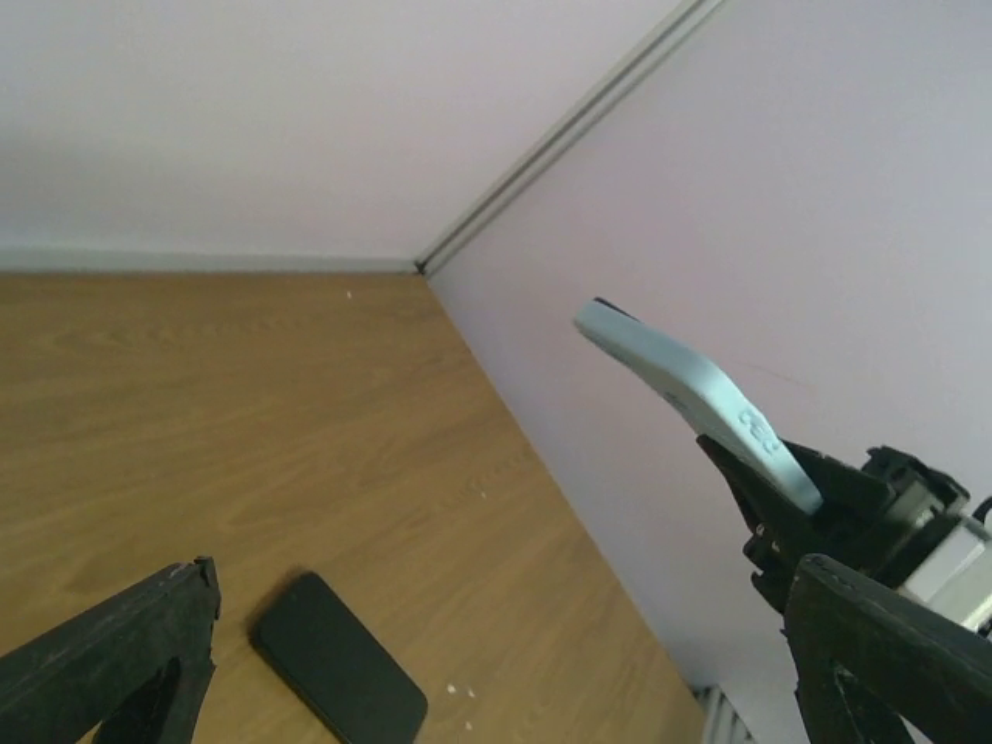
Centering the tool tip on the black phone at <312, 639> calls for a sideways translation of 0.13 meters left.
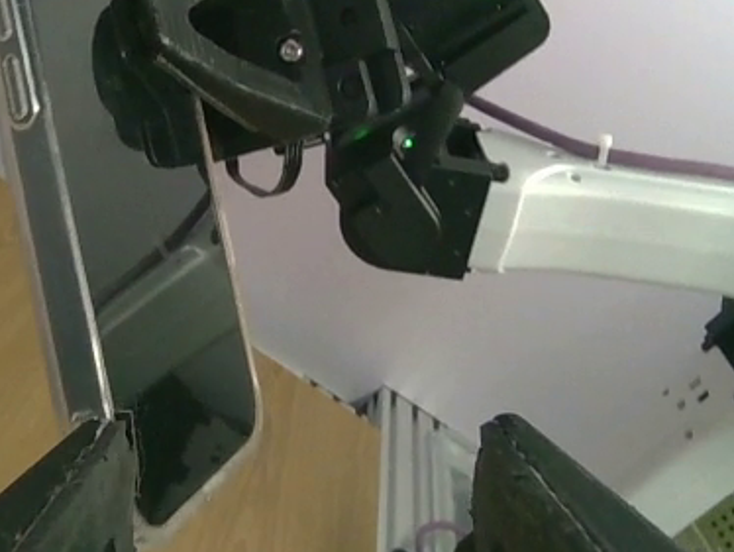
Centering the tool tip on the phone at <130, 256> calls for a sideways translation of 0.03 meters left.
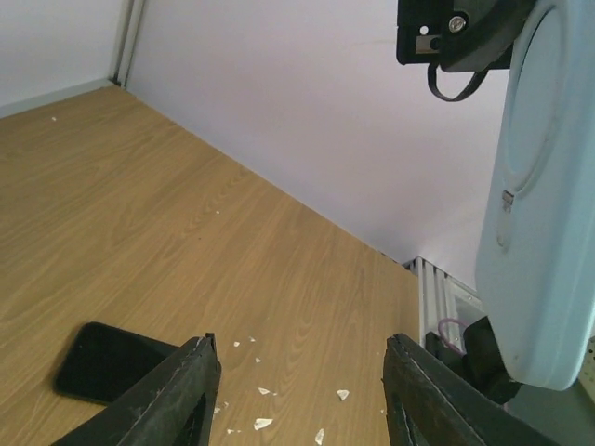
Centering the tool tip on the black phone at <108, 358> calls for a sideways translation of 0.18 meters left.
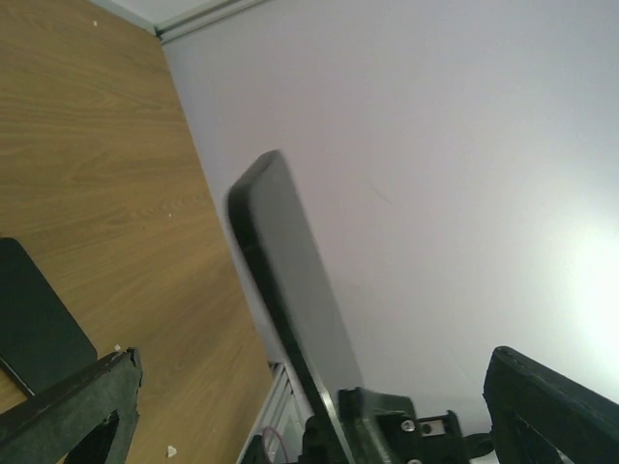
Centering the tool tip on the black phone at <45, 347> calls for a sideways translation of 0.23 meters left.
